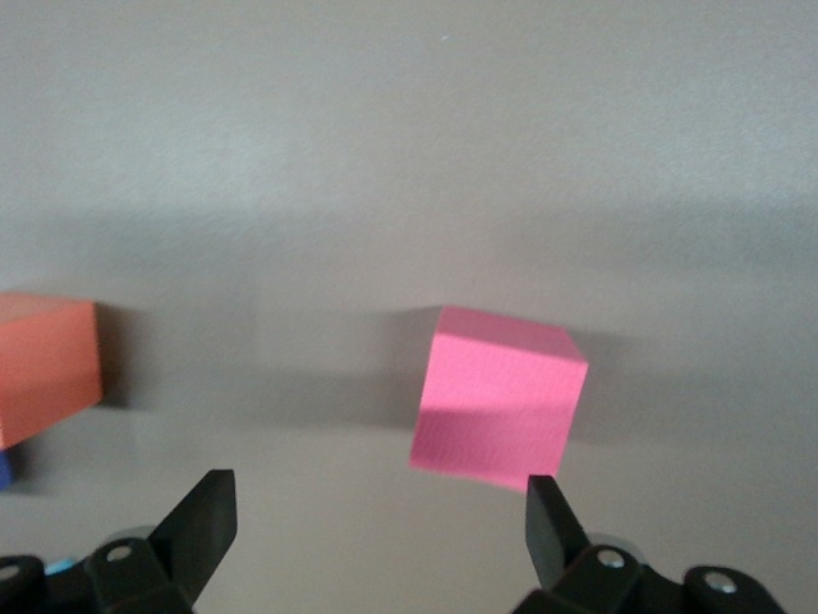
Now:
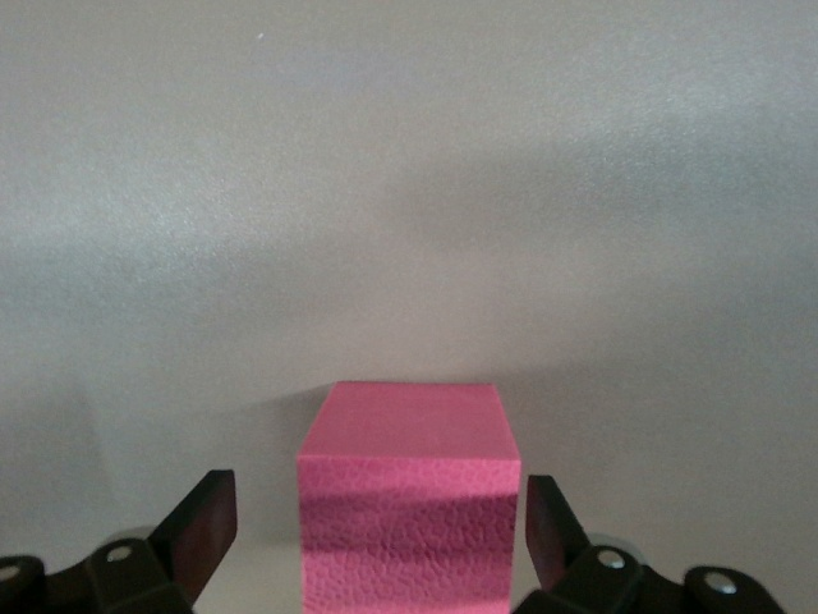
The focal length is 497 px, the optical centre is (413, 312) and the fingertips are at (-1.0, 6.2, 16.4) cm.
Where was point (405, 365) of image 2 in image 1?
[498, 304]
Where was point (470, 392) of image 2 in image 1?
[544, 333]
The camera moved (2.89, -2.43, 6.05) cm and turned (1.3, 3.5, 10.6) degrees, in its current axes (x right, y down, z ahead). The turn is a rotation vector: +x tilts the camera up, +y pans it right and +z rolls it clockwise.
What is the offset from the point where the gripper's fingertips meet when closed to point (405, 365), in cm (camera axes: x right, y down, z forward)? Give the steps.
Same point in image 1: (498, 304)
Lens distortion: small
Corrected for the turn = (498, 304) rotated by (-1.3, -3.5, -10.6) degrees = (465, 303)
Parallax in y = 303 − 365 = -62 px
Pixels from centre = 303 − 312 = -9 px
Depth = (focal length × move down − pixels from centre × move ahead) ÷ parallax = (497 × (-2.43) − (-9) × 6.05) ÷ (-62) = (-1207.71 − (-54.45)) ÷ (-62) = -1153.26 ÷ (-62) = 18.6 cm
Right of the camera = (x − centre x) × depth ÷ focal length = (405 − 413) × 18.6 ÷ 497 = -0.3 cm
Down from the camera = (y − centre y) × depth ÷ focal length = (365 − 312) × 18.6 ÷ 497 = 2.0 cm
Offset = (right, down, depth) − fingertips = (-0.3, 2.0, 18.6) − (-1.0, 6.2, 16.4) = (0.7, -4.2, 2.2) cm
Would closing now pinch that exact spot? no
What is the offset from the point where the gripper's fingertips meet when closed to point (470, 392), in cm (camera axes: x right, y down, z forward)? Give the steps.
Same point in image 1: (544, 333)
Lens distortion: small
Corrected for the turn = (544, 333) rotated by (-1.3, -3.5, -10.6) degrees = (515, 323)
Parallax in y = 323 − 392 = -69 px
Pixels from centre = 323 − 312 = 11 px
Depth = (focal length × move down − pixels from centre × move ahead) ÷ parallax = (497 × (-2.43) − 11 × 6.05) ÷ (-69) = (-1207.71 − 66.55) ÷ (-69) = -1274.26 ÷ (-69) = 18.5 cm
Right of the camera = (x − centre x) × depth ÷ focal length = (470 − 413) × 18.5 ÷ 497 = 2.1 cm
Down from the camera = (y − centre y) × depth ÷ focal length = (392 − 312) × 18.5 ÷ 497 = 3.0 cm
Offset = (right, down, depth) − fingertips = (2.1, 3.0, 18.5) − (-1.0, 6.2, 16.4) = (3.1, -3.2, 2.1) cm
Would closing now pinch that exact spot? no
